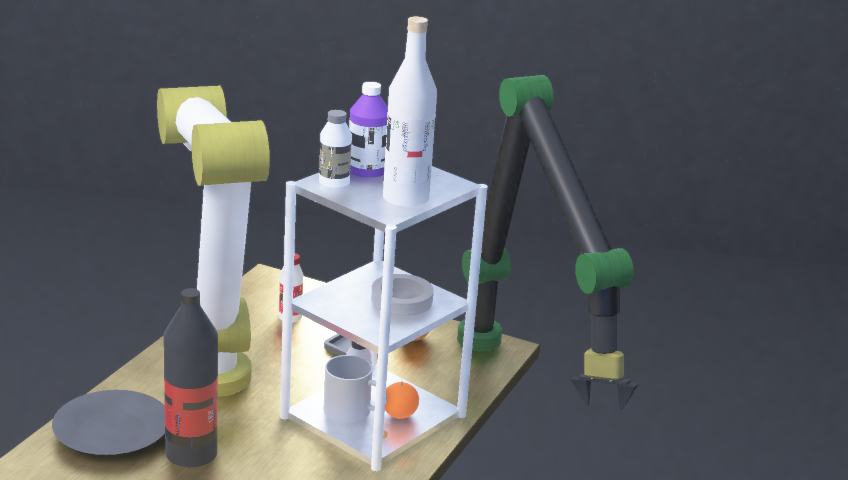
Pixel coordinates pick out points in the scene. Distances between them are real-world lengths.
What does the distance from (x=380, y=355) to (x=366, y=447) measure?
0.721 ft

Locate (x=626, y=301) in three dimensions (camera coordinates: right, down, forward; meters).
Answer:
(0.707, 0.215, 5.018)

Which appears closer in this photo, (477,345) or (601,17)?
(477,345)

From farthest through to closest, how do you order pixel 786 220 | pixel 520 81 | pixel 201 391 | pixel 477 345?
pixel 786 220
pixel 477 345
pixel 520 81
pixel 201 391

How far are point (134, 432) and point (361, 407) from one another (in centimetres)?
39.6

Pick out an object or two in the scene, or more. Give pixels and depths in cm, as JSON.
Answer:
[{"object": "bottle", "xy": [368, 132], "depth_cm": 237.3}, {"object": "mug", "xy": [348, 388], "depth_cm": 251.1}]

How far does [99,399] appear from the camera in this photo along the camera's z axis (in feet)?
8.38

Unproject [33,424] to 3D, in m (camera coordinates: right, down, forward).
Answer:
(-1.118, 0.528, 4.114)

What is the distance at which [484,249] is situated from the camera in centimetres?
272.8

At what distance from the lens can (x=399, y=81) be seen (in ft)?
7.36

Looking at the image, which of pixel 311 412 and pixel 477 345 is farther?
pixel 477 345

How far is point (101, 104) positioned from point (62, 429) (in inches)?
119.98

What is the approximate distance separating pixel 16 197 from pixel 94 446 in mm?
3191

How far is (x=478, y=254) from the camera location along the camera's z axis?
2.46 metres

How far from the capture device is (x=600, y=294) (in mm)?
2371

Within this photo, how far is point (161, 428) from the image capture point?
8.146ft

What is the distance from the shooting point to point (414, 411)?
2552 millimetres

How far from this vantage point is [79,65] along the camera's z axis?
5278 mm
